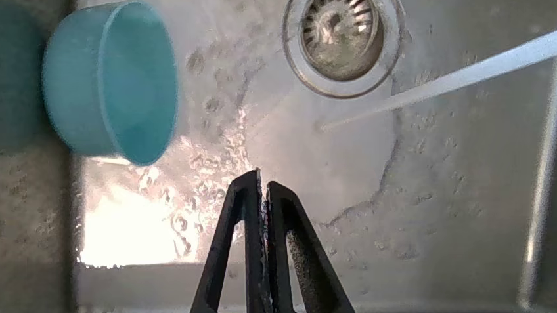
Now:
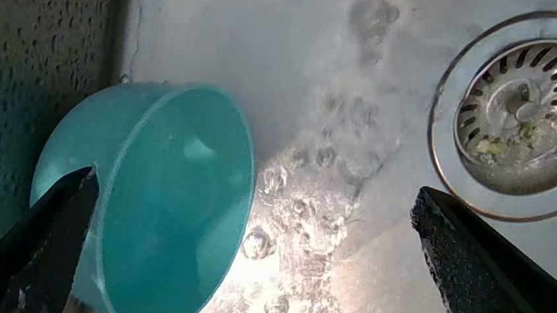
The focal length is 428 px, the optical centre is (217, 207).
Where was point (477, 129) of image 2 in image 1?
[316, 43]
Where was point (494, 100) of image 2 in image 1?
[321, 23]
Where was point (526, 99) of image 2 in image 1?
[339, 21]
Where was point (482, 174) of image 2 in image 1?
[322, 70]
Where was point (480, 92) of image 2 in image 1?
[312, 18]
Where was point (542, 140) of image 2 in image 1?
[353, 47]
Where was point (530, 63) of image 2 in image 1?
out of view
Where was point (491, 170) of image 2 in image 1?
[327, 67]
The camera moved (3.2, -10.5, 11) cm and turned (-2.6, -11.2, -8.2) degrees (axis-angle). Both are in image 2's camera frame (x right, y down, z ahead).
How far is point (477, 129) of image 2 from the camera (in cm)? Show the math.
In image 1: (316, 43)
Lens distortion: small
Without the rotation = (316, 43) rotated by (2.6, 11.2, 8.2) degrees = (439, 31)
Parallax in y = 31 − 129 = -98 px
Pixels from centre = 31 − 207 = -176 px
Depth = (focal length × move down − pixels from centre × move ahead) / parallax = (428 × (-10.5) − (-176) × 11) / (-98) = (-4494 − (-1936)) / (-98) = -2558 / (-98) = 26.1 cm
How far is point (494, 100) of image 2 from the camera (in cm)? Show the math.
In image 1: (321, 23)
Lens distortion: small
Without the rotation = (321, 23) rotated by (2.6, 11.2, 8.2) degrees = (449, 9)
Parallax in y = 9 − 100 = -91 px
Pixels from centre = 9 − 207 = -198 px
Depth = (focal length × move down − pixels from centre × move ahead) / parallax = (428 × (-10.5) − (-198) × 11) / (-91) = (-4494 − (-2178)) / (-91) = -2316 / (-91) = 25.5 cm
